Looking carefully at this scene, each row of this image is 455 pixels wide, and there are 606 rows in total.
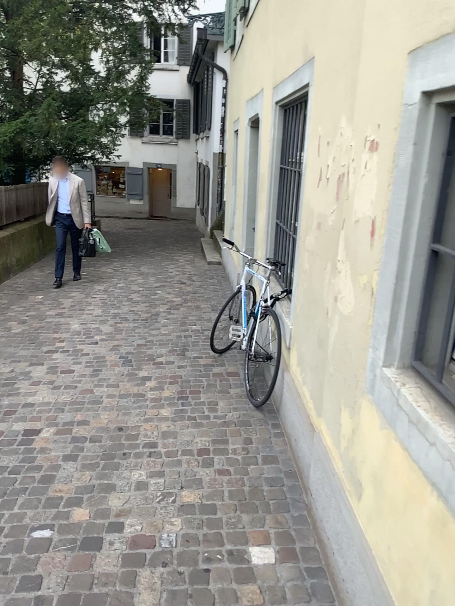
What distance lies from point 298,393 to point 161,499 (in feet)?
2.92

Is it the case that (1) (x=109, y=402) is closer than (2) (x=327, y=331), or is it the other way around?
(2) (x=327, y=331)

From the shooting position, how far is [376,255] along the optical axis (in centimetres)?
156

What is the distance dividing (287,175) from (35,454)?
8.48 ft

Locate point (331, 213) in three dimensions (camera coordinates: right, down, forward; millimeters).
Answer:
(444, -352, 2125)

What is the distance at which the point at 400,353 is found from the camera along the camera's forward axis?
154cm

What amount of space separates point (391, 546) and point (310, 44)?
7.71 ft

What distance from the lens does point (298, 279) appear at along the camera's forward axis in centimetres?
279

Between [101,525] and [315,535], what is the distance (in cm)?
94

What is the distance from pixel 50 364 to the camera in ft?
13.6

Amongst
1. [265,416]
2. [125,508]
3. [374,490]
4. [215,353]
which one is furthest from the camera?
[215,353]

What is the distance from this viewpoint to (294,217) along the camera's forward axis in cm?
370

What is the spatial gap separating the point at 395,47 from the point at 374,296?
73cm

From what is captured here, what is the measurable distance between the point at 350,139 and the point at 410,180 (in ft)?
1.61

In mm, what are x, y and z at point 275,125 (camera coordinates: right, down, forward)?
(388, -1375, 4051)

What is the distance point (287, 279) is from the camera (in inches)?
151

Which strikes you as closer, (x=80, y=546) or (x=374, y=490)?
(x=374, y=490)

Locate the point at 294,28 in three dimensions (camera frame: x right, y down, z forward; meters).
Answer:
(0.42, -1.66, 3.12)

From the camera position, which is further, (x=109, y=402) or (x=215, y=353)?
(x=215, y=353)

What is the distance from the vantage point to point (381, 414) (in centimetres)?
151

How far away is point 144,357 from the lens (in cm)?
431

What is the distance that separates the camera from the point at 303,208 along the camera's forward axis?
272 centimetres

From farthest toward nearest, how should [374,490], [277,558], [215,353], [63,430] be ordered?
[215,353] → [63,430] → [277,558] → [374,490]
